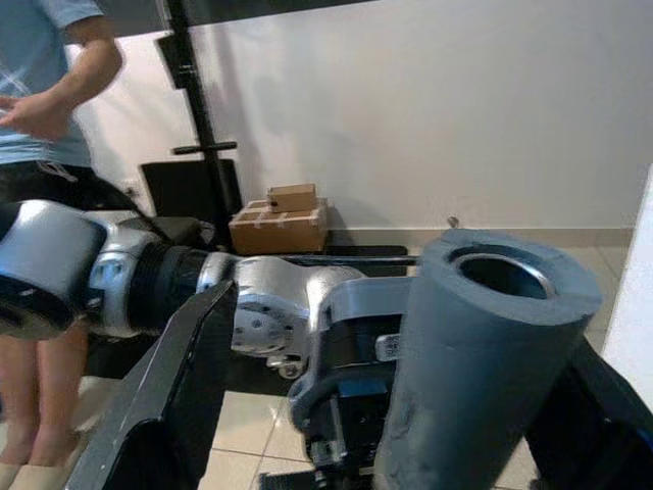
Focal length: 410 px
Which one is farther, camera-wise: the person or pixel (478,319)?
the person
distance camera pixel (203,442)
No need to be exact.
about 8cm
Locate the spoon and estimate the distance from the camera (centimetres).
not in the image
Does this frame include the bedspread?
no
